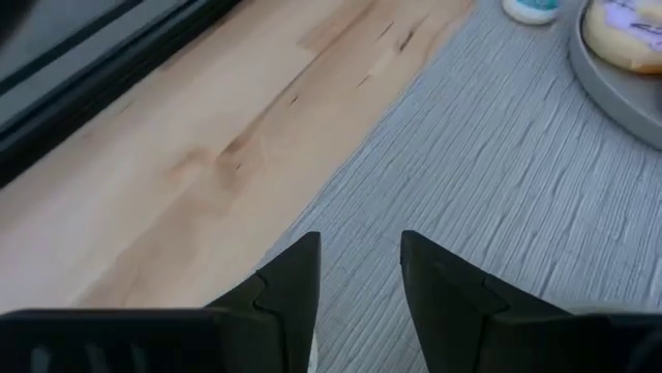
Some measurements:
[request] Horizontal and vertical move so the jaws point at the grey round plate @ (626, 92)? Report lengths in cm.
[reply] The offset is 20.9 cm right and 3.9 cm up.
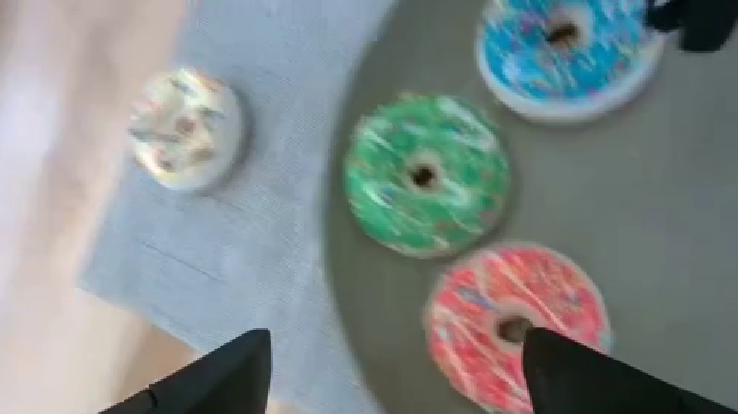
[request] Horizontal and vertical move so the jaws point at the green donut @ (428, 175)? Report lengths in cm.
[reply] The offset is 1.1 cm right and 3.2 cm up.
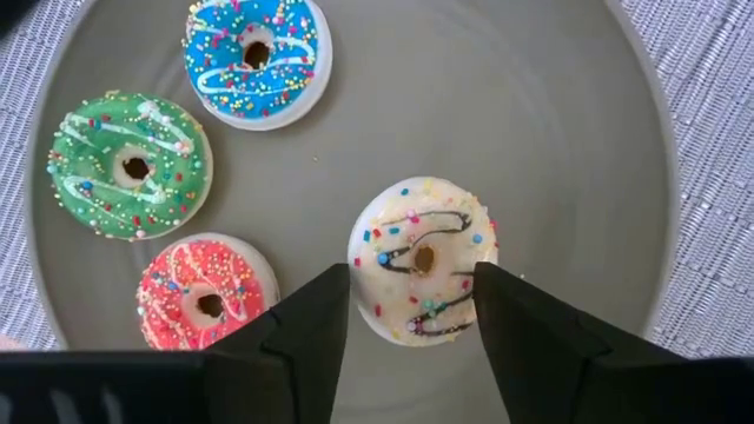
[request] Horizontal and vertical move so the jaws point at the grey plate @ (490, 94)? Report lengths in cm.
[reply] The offset is 2.7 cm right and 5.0 cm up.
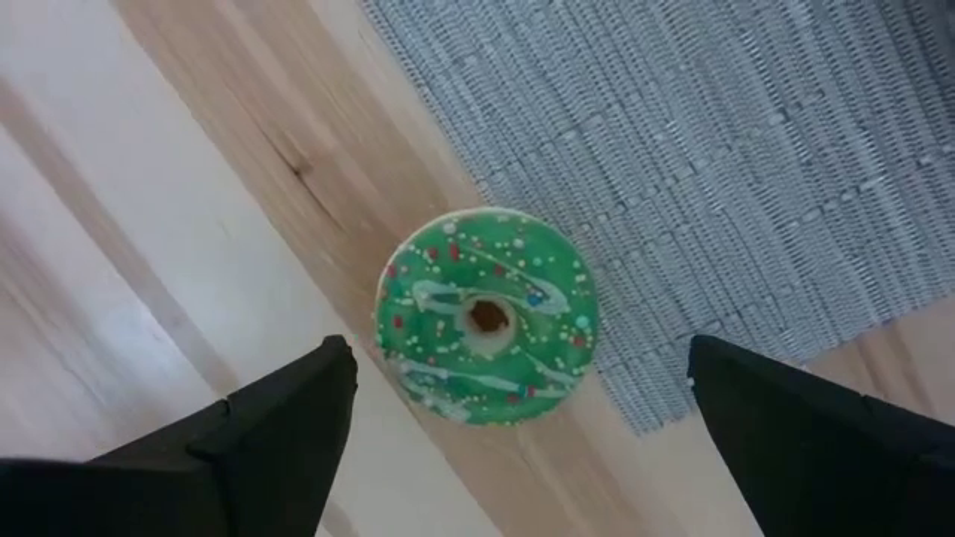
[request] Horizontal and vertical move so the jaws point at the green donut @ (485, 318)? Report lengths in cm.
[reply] The offset is 0.9 cm left and 1.0 cm up.
